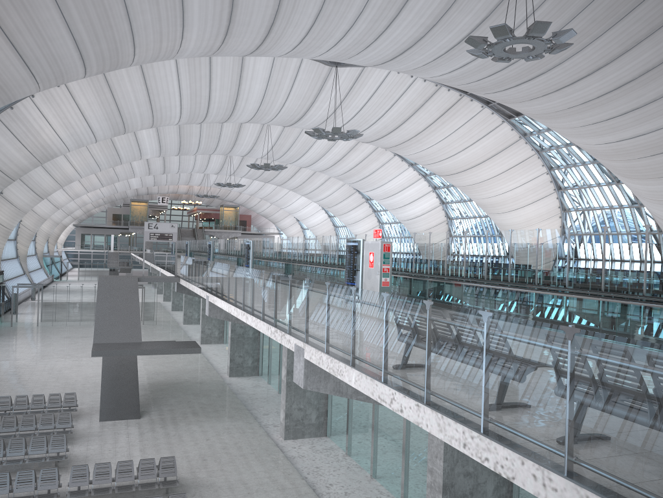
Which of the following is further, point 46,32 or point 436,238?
point 46,32

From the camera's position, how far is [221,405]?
23.6 metres

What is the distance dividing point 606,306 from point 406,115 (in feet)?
123

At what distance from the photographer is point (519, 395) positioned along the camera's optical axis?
4.50 meters

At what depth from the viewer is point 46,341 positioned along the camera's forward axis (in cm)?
3715

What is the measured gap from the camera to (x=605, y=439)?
146 inches

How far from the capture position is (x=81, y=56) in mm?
23262

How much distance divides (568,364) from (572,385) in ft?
0.47

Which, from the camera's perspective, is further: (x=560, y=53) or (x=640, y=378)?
(x=560, y=53)

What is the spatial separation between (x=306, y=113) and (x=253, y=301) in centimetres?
3421

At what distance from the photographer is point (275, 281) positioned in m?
11.3

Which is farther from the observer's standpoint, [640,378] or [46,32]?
[46,32]

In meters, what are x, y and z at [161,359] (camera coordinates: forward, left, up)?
(32.56, 9.64, -6.26)

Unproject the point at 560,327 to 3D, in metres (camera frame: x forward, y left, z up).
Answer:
(4.12, -1.64, -0.56)

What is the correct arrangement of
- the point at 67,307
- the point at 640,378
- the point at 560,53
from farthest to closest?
the point at 67,307
the point at 560,53
the point at 640,378

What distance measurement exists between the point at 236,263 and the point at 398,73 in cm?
1773

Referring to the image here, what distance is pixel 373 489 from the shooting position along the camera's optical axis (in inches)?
631

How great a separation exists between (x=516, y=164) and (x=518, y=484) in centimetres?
4760

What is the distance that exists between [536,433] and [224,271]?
12820mm

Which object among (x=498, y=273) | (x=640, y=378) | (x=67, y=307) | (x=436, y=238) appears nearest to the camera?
(x=640, y=378)

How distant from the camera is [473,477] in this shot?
1073 centimetres

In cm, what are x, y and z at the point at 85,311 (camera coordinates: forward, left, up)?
(4466, 1916, -486)

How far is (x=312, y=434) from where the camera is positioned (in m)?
20.2
